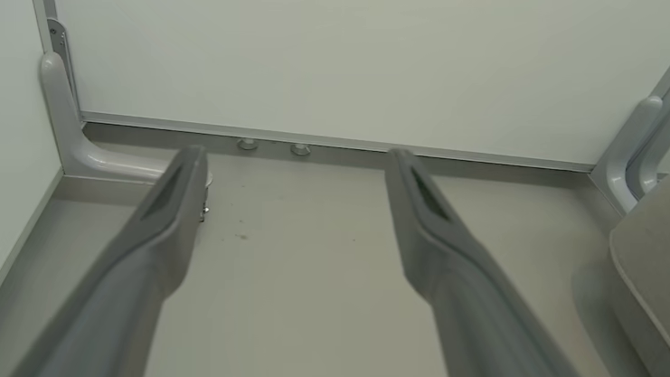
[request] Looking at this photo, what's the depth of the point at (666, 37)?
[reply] 0.696 m
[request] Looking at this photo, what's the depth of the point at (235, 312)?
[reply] 0.583 m
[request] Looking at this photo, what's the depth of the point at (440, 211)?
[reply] 0.095 m
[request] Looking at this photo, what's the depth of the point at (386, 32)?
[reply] 0.635 m
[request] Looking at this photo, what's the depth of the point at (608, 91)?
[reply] 0.755 m
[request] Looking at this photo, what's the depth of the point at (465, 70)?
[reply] 0.698 m
